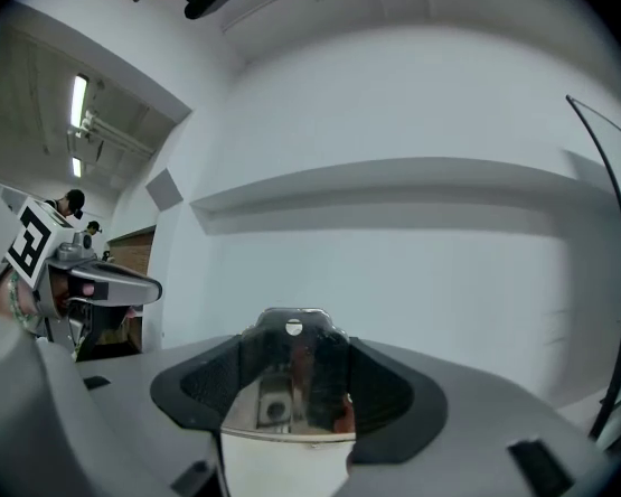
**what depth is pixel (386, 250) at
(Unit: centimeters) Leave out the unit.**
56

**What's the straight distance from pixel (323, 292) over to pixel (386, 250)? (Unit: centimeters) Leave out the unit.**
27

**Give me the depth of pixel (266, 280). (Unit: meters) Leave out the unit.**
0.70

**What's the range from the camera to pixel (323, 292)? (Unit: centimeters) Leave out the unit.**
60

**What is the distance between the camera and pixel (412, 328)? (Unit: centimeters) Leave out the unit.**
47

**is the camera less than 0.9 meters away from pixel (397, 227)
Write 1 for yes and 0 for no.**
1

